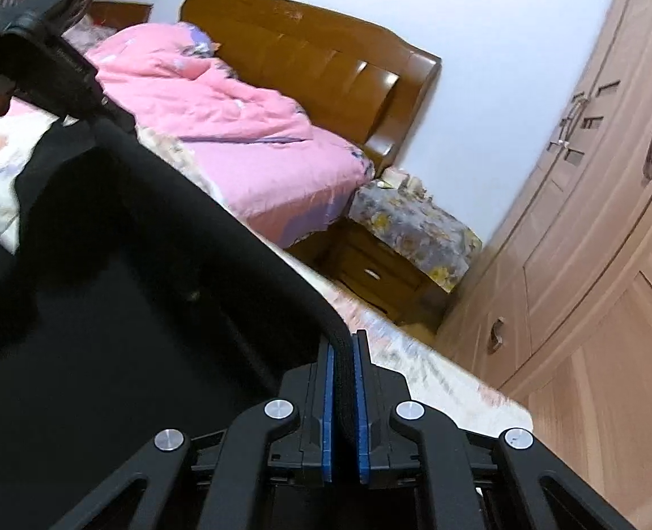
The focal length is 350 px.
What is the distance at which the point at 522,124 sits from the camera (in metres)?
1.292

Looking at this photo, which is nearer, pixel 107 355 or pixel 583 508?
pixel 583 508

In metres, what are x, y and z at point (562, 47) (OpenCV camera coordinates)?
(1.034, -0.959, 1.057)

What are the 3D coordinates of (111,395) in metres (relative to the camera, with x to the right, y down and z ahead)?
(-0.108, 0.066, 0.144)

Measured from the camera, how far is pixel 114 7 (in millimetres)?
2153

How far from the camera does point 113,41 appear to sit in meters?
1.277

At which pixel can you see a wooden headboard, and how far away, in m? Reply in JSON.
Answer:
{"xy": [315, 45], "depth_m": 1.485}

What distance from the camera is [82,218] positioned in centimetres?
21.4

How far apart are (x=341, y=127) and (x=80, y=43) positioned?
228.2 cm

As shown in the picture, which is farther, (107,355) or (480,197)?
(480,197)

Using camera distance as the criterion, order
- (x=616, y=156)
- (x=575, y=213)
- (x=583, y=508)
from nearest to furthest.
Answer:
1. (x=583, y=508)
2. (x=616, y=156)
3. (x=575, y=213)

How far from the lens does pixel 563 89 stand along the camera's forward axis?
3.710 ft

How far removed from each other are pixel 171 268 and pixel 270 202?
0.749m

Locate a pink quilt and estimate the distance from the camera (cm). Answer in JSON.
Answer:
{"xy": [224, 107], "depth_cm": 112.4}

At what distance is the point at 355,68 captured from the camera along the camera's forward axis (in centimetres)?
143.8

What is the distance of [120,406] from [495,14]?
1790 mm

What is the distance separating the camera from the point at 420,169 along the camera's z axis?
1.606m

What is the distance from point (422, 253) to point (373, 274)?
27.4 cm

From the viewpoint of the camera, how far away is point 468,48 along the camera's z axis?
4.181 feet
